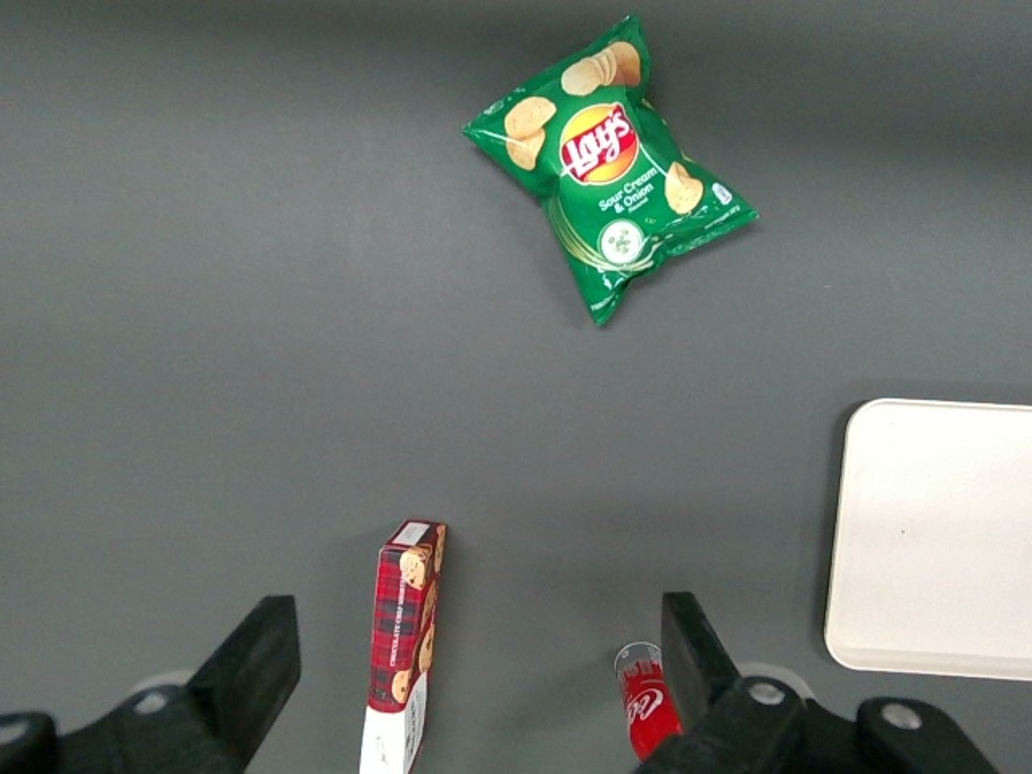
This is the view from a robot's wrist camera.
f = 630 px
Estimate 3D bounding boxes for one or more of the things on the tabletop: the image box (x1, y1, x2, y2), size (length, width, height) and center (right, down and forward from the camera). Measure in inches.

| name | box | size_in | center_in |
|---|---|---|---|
| green chip bag | [463, 16, 756, 326] | [7.9, 6.5, 3.1] | [3.3, -7.3, 21.4] |

